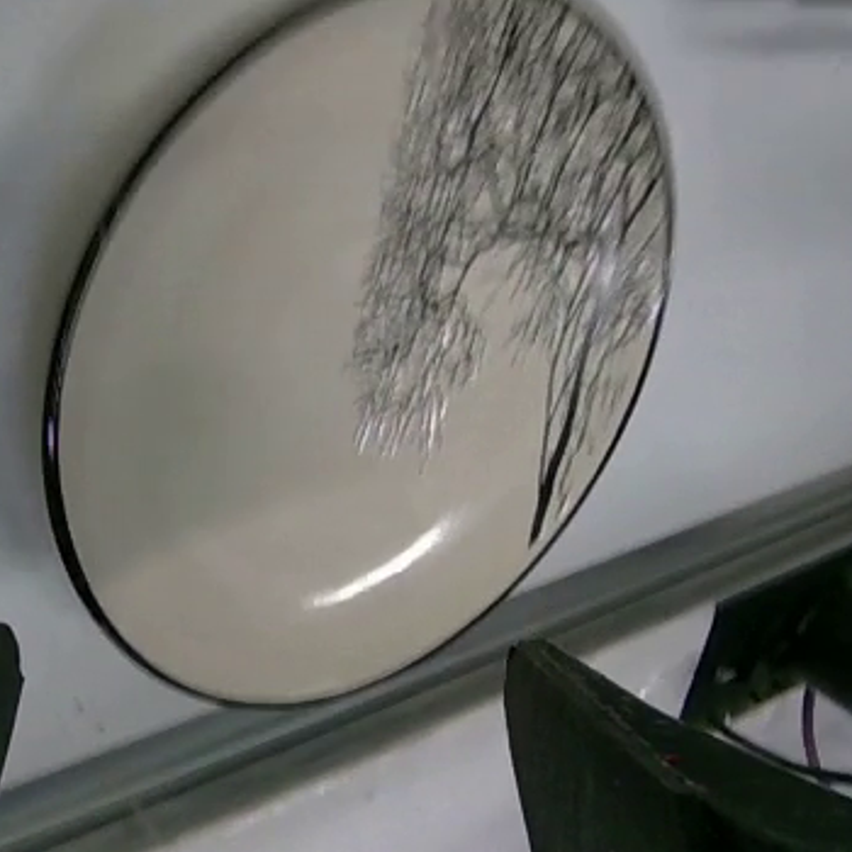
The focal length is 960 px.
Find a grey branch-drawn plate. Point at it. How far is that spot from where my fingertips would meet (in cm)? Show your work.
Where the fingertips would meet: at (255, 649), depth ≈ 14.9 cm
Grey branch-drawn plate: at (361, 324), depth ≈ 27.5 cm
Forward = object depth - fingertip depth = 27.5 - 14.9 = 12.6 cm
Right of the fingertips ≈ 2.5 cm
Down from the fingertips ≈ -7.9 cm
Distance = sqrt(forward^2 + right^2 + down^2) = sqrt(12.6^2 + 2.5^2 + (-7.9)^2) = 15.1 cm
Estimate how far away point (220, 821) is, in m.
0.349
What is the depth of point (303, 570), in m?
0.314
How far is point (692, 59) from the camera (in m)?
0.298
